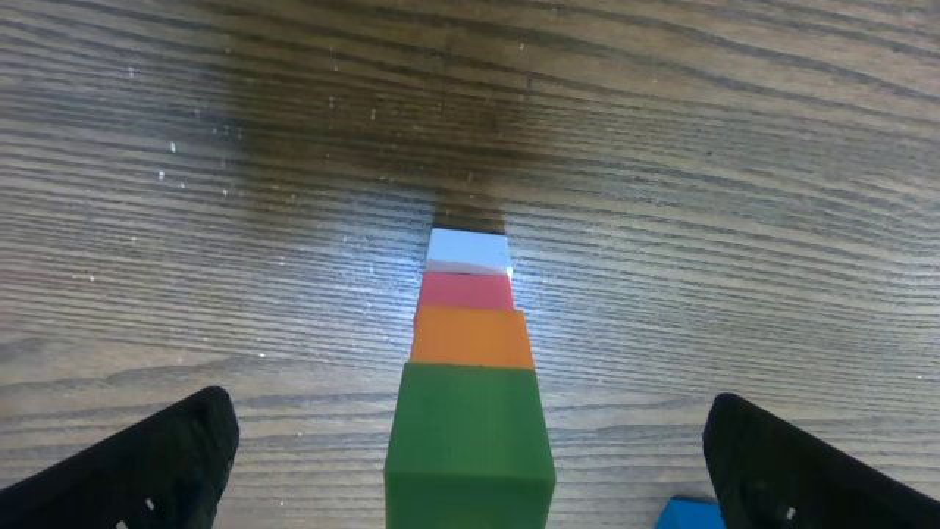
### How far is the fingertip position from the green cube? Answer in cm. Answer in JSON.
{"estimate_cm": 2.2}

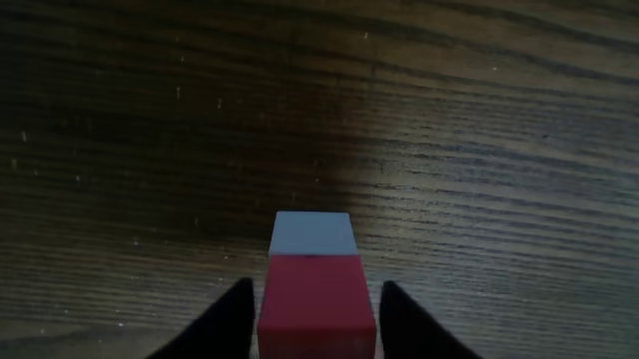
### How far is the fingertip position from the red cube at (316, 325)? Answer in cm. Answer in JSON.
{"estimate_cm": 3.1}

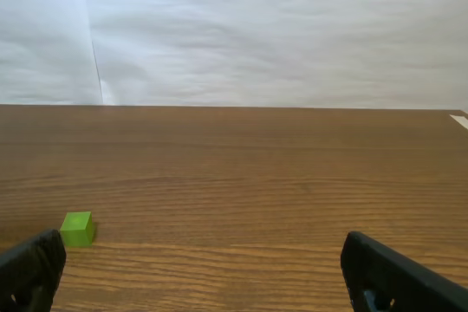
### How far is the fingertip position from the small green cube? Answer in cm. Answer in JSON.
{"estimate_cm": 24.1}

